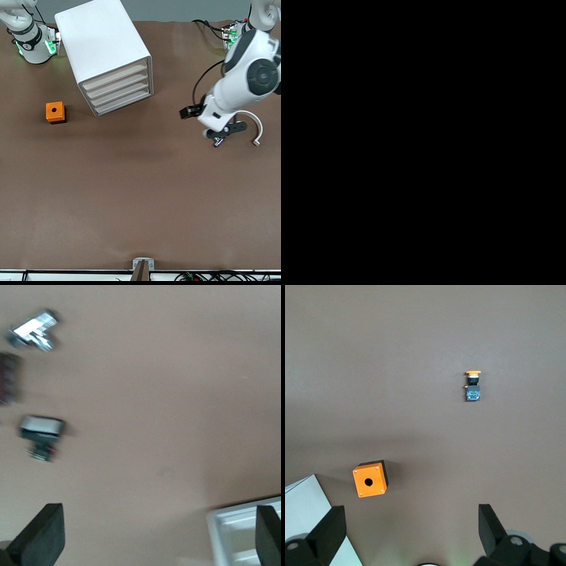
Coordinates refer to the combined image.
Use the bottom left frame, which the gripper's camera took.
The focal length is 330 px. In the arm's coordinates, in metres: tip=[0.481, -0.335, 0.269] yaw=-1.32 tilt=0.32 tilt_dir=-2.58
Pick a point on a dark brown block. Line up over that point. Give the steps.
Dark brown block: at (1, 378)
Spot straight below the gripper: (149, 365)
Gap right in the picture ≈ -0.175 m
Gap up in the picture ≈ 0.001 m
Picture right, in the arm's axes = (cos(yaw), sin(yaw)) = (cos(-1.32), sin(-1.32)) = (0.248, -0.969)
Picture up, in the arm's axes = (-sin(yaw), cos(yaw)) = (0.969, 0.248)
Move = gap right × picture right + gap up × picture up = -0.175 × (0.248, -0.969) + 0.001 × (0.969, 0.248) = (-0.042, 0.170) m
Target = tip + move = (0.481, -0.335) + (-0.042, 0.170) = (0.439, -0.165) m
Distance to move = √((-0.042)² + 0.170²) = 0.175 m
Lined up already (within 0.02 m)? 0.175 ≥ 0.02, so no
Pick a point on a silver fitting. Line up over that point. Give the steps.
Silver fitting: at (34, 331)
Spot straight below the gripper: (149, 365)
Gap right in the picture ≈ -0.127 m
Gap up in the picture ≈ 0.052 m
Picture right, in the arm's axes = (cos(yaw), sin(yaw)) = (cos(-1.32), sin(-1.32)) = (0.248, -0.969)
Picture up, in the arm's axes = (-sin(yaw), cos(yaw)) = (0.969, 0.248)
Move = gap right × picture right + gap up × picture up = -0.127 × (0.248, -0.969) + 0.052 × (0.969, 0.248) = (0.019, 0.136) m
Target = tip + move = (0.481, -0.335) + (0.019, 0.136) = (0.500, -0.199) m
Distance to move = √(0.019² + 0.136²) = 0.137 m
Lined up already (within 0.02 m)? 0.137 ≥ 0.02, so no
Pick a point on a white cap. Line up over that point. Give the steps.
White cap: at (41, 431)
Spot straight below the gripper: (149, 365)
Gap right in the picture ≈ -0.139 m
Gap up in the picture ≈ -0.072 m
Picture right, in the arm's axes = (cos(yaw), sin(yaw)) = (cos(-1.32), sin(-1.32)) = (0.248, -0.969)
Picture up, in the arm's axes = (-sin(yaw), cos(yaw)) = (0.969, 0.248)
Move = gap right × picture right + gap up × picture up = -0.139 × (0.248, -0.969) + (-0.072) × (0.969, 0.248) = (-0.104, 0.117) m
Target = tip + move = (0.481, -0.335) + (-0.104, 0.117) = (0.377, -0.218) m
Distance to move = √((-0.104)² + 0.117²) = 0.157 m
Lined up already (within 0.02 m)? 0.157 ≥ 0.02, so no
